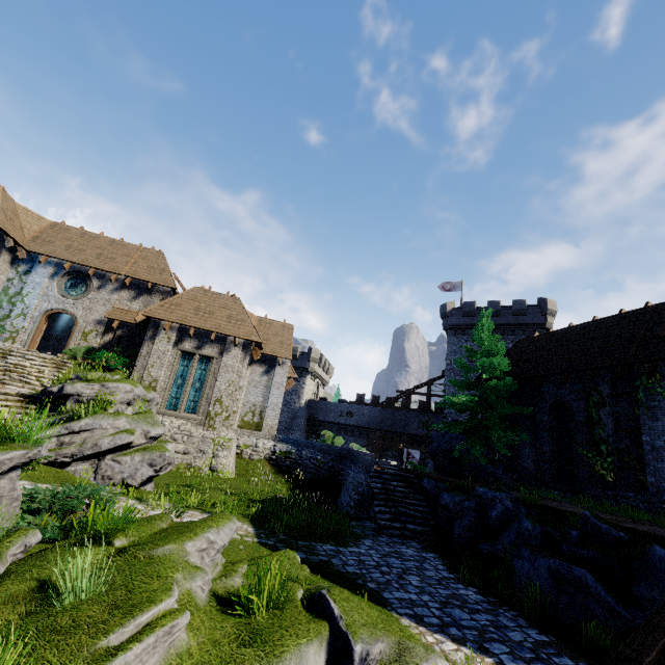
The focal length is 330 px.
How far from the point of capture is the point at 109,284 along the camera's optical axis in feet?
71.6

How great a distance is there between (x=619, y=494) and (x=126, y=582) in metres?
17.0

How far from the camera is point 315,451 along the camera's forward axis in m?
19.3

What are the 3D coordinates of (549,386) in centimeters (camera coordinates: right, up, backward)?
(1144, -283, -1756)

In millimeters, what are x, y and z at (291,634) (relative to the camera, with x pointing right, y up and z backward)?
(-552, -4060, -4473)

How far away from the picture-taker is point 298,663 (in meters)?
4.18

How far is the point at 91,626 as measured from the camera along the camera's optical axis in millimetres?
3672

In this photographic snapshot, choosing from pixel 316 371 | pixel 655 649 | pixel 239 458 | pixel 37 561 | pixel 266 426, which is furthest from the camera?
pixel 316 371

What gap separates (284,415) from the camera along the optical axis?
43.8 meters

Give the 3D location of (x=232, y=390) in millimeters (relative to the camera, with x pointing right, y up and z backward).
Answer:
(-6027, -3466, -19984)

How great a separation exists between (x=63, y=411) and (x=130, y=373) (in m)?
8.24

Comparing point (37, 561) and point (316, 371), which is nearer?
point (37, 561)

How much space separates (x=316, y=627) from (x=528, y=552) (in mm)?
6267

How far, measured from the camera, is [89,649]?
3367 millimetres

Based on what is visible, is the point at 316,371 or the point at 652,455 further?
the point at 316,371

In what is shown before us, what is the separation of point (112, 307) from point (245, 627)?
2214 centimetres

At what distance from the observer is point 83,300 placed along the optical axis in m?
21.1

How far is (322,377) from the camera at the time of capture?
165 ft

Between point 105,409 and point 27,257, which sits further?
point 27,257

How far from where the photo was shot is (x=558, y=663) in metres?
5.66

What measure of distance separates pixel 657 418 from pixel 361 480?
38.7 ft

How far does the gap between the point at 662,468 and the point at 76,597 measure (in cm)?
1744

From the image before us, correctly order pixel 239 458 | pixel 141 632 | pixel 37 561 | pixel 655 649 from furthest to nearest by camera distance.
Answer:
pixel 239 458
pixel 655 649
pixel 37 561
pixel 141 632
